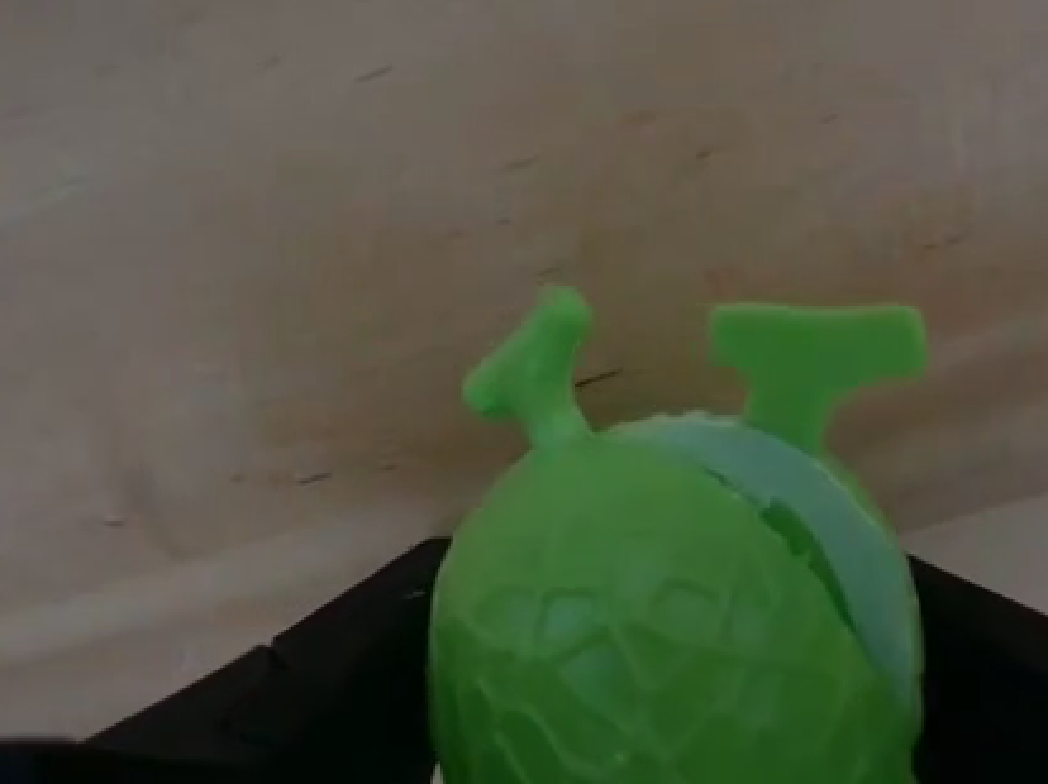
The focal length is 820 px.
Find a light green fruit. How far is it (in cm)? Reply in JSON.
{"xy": [669, 666], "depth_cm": 7.3}
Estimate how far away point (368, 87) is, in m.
0.088
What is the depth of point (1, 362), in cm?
10.2
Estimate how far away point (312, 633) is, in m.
0.077
